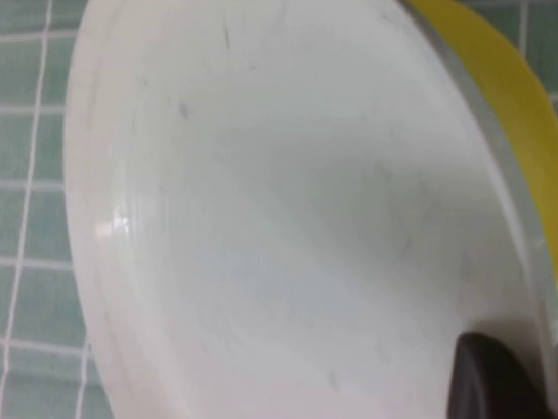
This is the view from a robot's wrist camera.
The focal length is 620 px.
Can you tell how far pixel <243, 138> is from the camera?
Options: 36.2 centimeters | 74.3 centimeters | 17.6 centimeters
17.6 centimeters
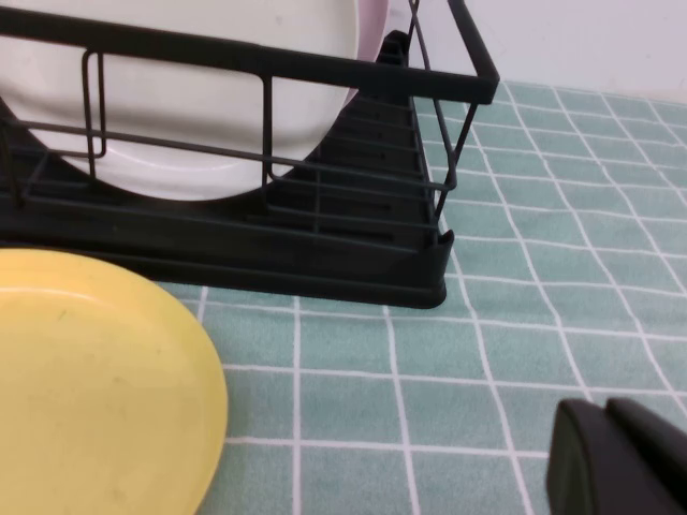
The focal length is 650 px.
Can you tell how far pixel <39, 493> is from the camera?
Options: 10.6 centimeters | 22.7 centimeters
22.7 centimeters
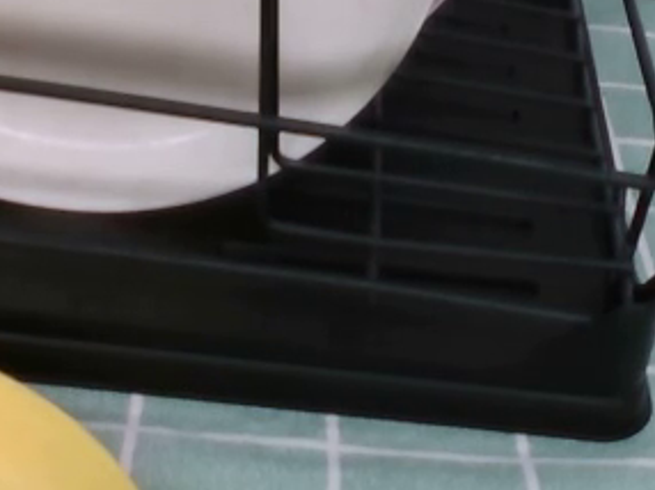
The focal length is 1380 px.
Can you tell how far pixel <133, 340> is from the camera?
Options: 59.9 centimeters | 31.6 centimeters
31.6 centimeters
